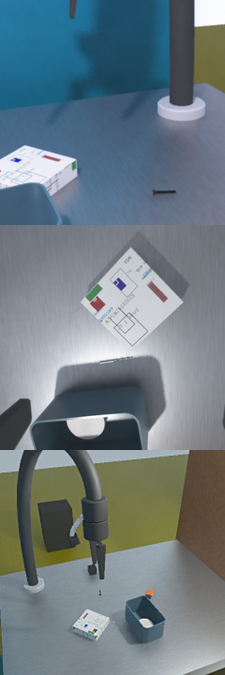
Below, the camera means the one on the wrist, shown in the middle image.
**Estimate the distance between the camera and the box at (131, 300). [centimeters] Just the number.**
31.5

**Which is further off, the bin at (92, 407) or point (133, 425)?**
point (133, 425)

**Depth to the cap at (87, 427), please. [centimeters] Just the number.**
37.3

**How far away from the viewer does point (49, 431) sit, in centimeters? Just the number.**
37.4

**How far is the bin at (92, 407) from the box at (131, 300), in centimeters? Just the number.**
15.1

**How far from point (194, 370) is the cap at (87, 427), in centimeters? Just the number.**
18.2

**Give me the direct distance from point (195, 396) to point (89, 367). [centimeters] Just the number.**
16.5

